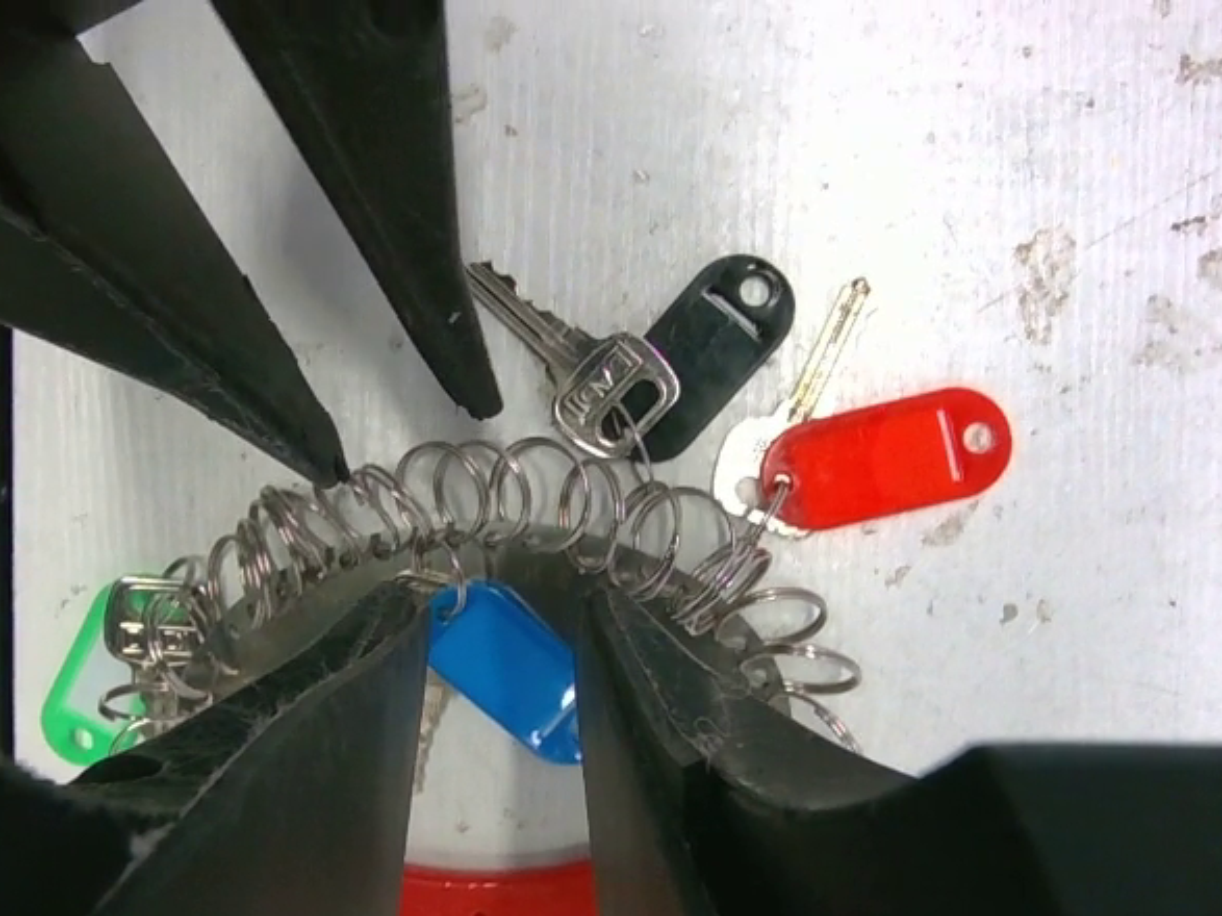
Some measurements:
Q1. To pass between the red key at (x=898, y=456) and the blue key at (x=498, y=654) without going around either, which side of the blue key at (x=498, y=654) should the fingers skim past, left or right?
A: right
B: left
A1. A

Q2. If you subtract the horizontal image position of the blue key at (x=498, y=654) from that of the red key at (x=898, y=456), measured from the left edge, is the result positive?
A: yes
B: no
A2. A

